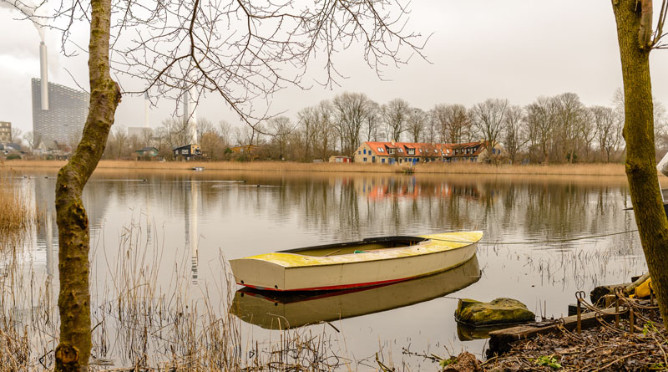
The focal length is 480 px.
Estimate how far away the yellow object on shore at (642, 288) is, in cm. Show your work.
Endpoints: (648, 277), (648, 298)
Actual size ≈ 29.1 cm
Size in the image = 298 - 277 = 21 px
Distance from the camera = focal length · actual size / size in the image = 480 · 29.1 / 21 = 665.1 cm
